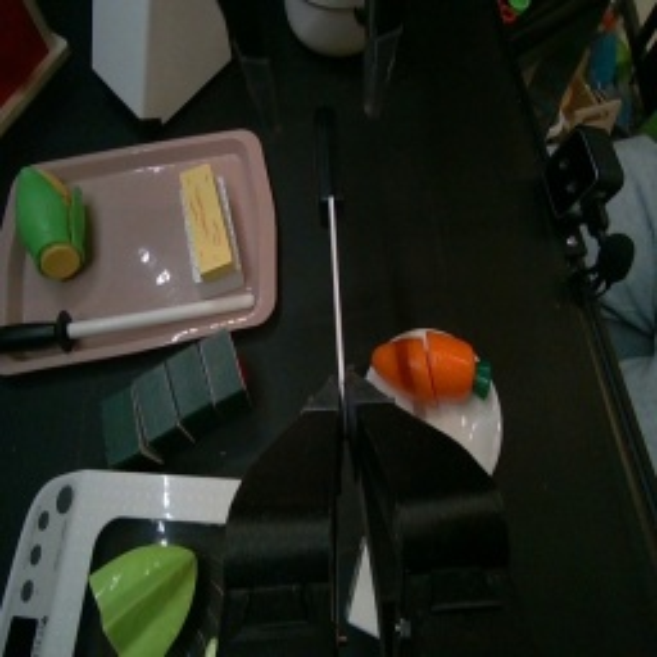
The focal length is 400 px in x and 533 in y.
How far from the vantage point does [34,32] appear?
0.382m

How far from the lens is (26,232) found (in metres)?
0.311

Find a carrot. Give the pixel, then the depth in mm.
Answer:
(424, 365), 281 mm

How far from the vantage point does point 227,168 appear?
0.373 m

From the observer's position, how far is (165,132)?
0.389m

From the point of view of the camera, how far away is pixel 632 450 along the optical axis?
30.2cm

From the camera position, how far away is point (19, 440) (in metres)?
0.294

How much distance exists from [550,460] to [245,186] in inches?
12.06

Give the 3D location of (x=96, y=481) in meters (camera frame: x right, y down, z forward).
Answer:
(-0.149, 0.072, 0.255)

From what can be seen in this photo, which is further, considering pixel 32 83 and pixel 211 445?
pixel 32 83

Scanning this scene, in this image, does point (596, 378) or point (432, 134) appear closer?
point (596, 378)

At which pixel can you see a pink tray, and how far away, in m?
[129,219], 0.352 m

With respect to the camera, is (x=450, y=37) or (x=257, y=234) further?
(x=450, y=37)

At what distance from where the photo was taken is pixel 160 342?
312 mm

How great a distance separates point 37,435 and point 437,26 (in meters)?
0.481

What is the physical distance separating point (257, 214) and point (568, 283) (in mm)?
273

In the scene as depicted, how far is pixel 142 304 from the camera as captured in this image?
328 millimetres

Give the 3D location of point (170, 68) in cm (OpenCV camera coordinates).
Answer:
(-14.6, -18.1, 36.5)

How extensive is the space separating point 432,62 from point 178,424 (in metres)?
0.371
